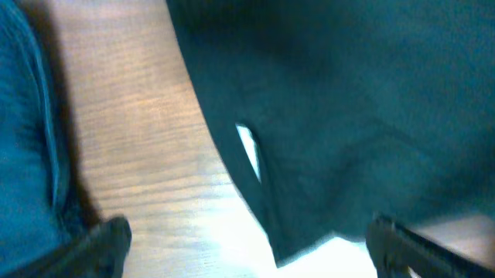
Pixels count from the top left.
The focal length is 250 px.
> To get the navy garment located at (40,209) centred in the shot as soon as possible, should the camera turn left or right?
left
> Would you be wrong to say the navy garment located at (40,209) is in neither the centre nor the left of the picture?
yes
